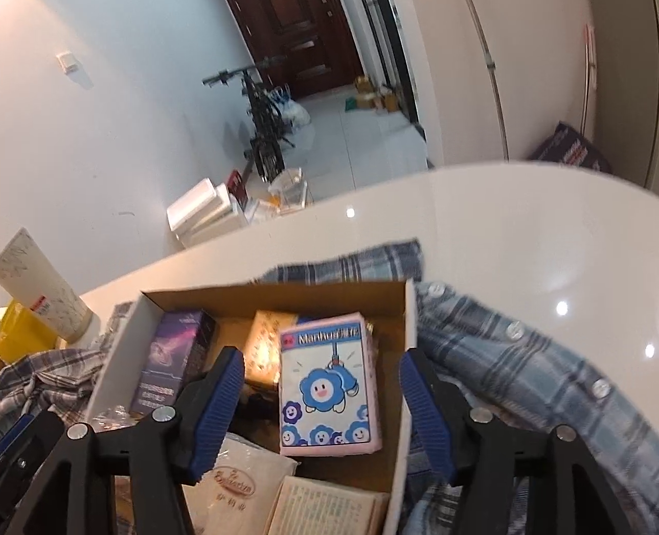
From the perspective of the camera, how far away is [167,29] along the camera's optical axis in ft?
4.505

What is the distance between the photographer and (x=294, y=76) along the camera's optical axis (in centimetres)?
328.4

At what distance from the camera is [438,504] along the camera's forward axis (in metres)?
0.116

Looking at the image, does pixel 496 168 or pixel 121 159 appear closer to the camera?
pixel 496 168

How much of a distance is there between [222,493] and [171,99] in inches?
73.34

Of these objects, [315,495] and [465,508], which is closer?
[465,508]

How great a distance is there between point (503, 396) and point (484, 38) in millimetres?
1327

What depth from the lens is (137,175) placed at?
1.099 meters

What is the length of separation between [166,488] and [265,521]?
93 mm

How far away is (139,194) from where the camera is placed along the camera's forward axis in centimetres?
110.3

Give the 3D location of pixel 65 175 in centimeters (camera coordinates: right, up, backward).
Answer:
(-85.6, 30.8, -71.9)

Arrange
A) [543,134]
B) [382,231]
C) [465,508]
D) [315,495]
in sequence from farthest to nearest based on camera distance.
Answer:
[543,134], [382,231], [315,495], [465,508]

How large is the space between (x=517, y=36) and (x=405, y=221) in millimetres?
1277

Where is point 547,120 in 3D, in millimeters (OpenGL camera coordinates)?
(1039, 696, -1105)

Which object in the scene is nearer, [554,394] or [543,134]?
[554,394]

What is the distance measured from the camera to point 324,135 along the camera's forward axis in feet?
8.187

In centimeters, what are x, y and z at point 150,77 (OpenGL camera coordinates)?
(-91.8, 99.7, -121.6)

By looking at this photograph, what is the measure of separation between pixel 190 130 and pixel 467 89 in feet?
4.852

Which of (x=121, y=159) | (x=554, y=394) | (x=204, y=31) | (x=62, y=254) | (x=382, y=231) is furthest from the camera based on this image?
(x=204, y=31)

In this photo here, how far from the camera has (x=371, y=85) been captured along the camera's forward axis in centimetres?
275.9

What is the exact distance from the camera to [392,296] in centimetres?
18.6

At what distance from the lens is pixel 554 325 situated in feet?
0.597

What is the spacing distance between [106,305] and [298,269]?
306mm
